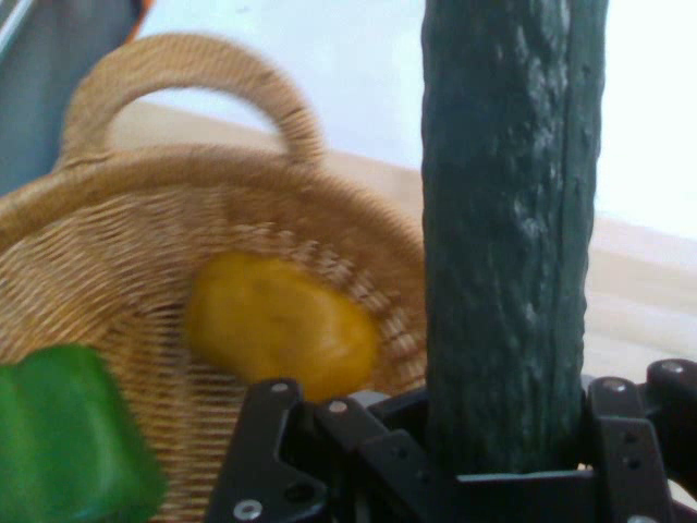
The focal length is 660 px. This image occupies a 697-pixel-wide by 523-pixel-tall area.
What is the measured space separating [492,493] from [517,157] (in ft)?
0.181

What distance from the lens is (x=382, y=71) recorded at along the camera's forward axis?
1.374ft

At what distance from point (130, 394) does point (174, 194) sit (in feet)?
0.332

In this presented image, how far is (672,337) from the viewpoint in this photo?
0.368 metres

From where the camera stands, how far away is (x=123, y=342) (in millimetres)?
333

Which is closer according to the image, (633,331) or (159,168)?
(159,168)

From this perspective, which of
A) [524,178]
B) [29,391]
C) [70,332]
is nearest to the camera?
[524,178]

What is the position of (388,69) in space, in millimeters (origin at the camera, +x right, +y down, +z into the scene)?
(25, -122, 420)

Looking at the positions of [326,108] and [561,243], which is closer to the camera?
[561,243]

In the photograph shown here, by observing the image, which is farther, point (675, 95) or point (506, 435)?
point (675, 95)

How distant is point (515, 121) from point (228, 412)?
253 millimetres

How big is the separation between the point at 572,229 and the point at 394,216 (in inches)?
7.13

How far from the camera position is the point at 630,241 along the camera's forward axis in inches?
15.18

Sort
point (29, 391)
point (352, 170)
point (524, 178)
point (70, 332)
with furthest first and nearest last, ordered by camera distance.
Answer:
point (352, 170) > point (70, 332) > point (29, 391) > point (524, 178)

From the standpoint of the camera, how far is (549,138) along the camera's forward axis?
111mm

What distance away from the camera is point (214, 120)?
0.394 m

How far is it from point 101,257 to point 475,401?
240 mm

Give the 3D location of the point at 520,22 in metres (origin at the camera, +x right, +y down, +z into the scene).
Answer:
(0.027, -0.038, 0.106)

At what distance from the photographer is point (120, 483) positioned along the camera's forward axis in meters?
0.252

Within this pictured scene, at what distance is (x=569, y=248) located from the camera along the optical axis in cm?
11.8

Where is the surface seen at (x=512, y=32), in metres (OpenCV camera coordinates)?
(0.026, -0.037, 0.107)

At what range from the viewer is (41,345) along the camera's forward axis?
308 mm

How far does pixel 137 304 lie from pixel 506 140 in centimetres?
26.3
